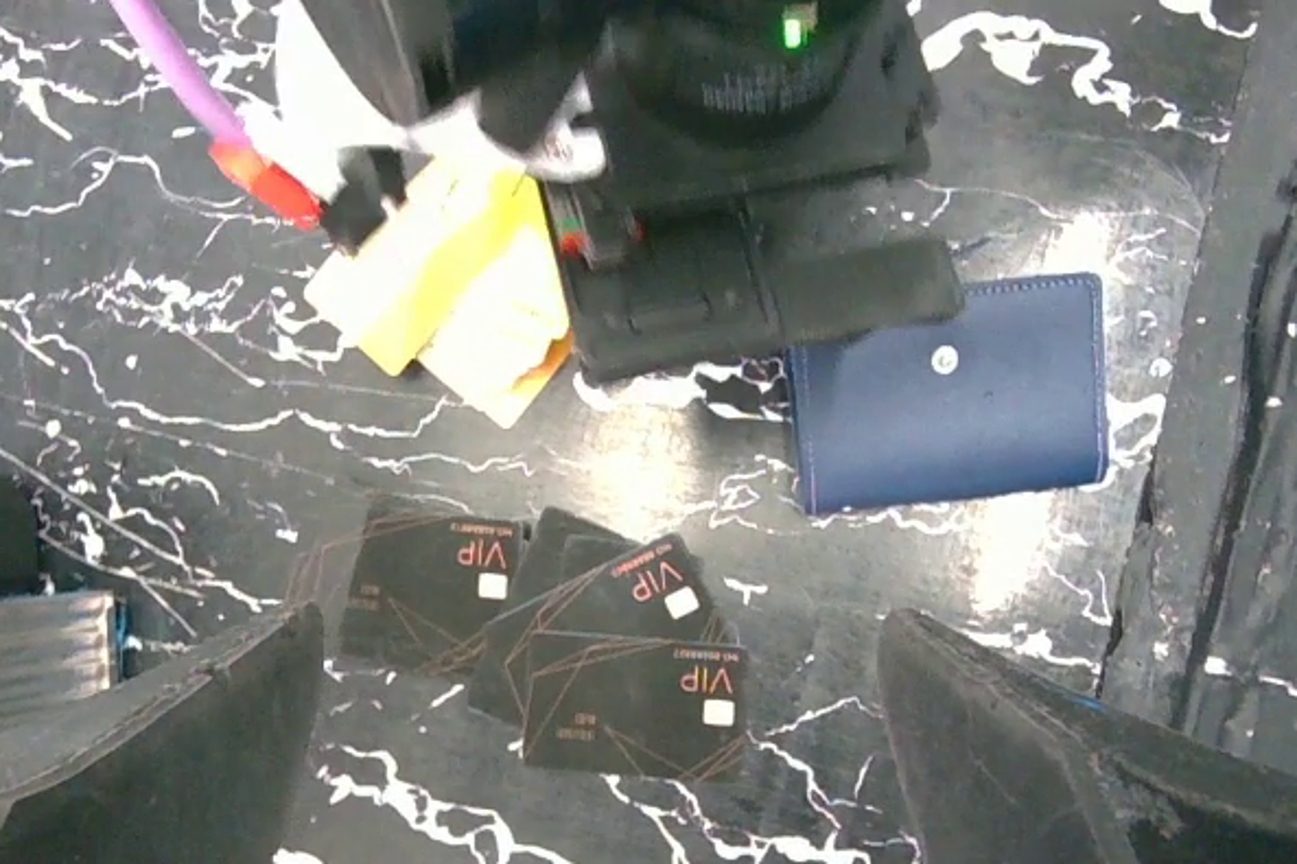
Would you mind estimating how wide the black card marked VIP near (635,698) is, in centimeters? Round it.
5 cm or so.
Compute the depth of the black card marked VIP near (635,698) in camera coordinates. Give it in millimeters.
The depth is 371 mm.
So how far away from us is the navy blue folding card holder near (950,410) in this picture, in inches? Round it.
Looks like 13 in.
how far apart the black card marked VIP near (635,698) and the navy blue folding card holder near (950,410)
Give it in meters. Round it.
The distance is about 0.16 m.
